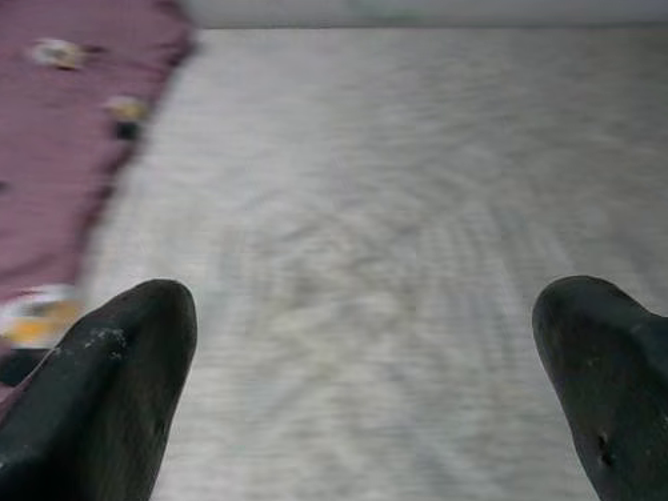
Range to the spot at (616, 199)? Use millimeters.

747

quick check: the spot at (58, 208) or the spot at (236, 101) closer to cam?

spot at (58, 208)

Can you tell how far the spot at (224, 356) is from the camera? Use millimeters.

532

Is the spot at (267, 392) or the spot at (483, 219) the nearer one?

spot at (267, 392)

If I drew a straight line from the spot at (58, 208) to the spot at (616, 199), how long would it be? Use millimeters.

742

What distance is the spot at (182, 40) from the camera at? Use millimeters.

1130

